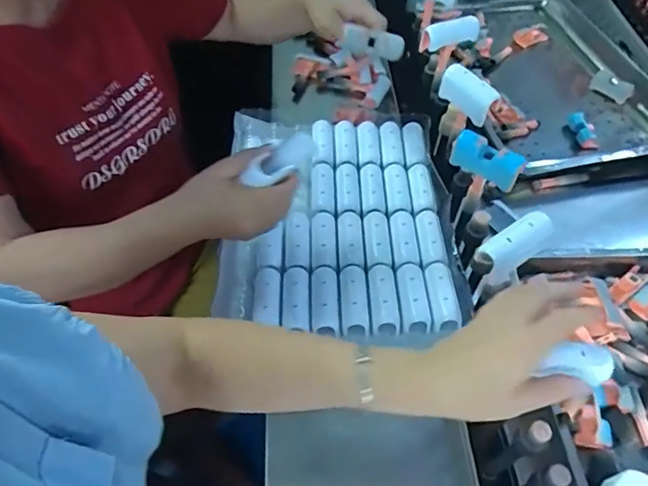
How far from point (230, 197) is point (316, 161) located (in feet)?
0.671

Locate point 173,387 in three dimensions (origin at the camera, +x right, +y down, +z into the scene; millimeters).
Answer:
(-114, 110, 372)

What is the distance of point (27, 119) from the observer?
52.6cm

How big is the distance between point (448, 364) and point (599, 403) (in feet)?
1.144

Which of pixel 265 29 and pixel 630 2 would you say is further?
pixel 630 2

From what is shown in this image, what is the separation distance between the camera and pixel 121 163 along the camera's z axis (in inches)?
24.62

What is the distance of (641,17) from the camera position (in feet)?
3.678

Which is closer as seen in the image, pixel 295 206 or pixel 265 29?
pixel 295 206

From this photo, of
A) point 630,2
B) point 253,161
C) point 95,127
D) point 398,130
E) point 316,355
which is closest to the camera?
point 316,355

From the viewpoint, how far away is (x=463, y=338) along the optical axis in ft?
1.231

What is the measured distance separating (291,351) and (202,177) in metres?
0.193

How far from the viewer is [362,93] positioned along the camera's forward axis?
0.949 metres

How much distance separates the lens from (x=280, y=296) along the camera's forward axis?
52.7 centimetres

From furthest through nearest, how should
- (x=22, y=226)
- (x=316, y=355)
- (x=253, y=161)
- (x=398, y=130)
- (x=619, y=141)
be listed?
1. (x=619, y=141)
2. (x=398, y=130)
3. (x=22, y=226)
4. (x=253, y=161)
5. (x=316, y=355)

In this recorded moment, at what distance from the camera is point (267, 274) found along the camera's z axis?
0.543 m

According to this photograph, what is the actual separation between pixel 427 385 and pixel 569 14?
1188mm

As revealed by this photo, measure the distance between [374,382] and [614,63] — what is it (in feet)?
4.063

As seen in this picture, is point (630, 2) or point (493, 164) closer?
point (493, 164)

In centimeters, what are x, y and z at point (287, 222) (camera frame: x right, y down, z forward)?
(-4.3, -2.4, 57.7)

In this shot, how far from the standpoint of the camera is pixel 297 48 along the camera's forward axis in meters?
0.992

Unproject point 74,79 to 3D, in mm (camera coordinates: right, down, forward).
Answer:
(-282, -184, 554)

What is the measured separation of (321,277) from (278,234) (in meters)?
0.075

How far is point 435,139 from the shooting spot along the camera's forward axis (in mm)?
719
